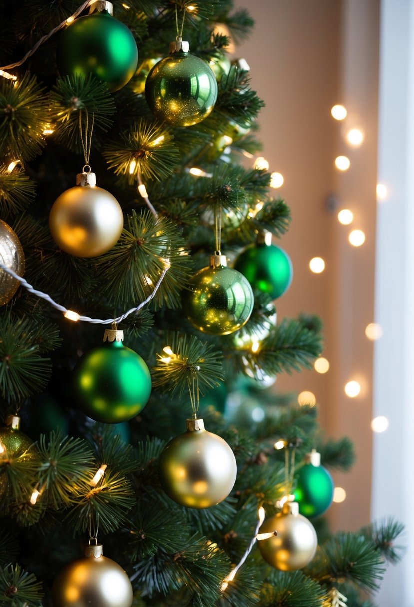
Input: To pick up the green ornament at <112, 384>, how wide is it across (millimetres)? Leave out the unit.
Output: 68
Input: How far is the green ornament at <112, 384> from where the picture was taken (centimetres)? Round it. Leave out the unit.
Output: 70
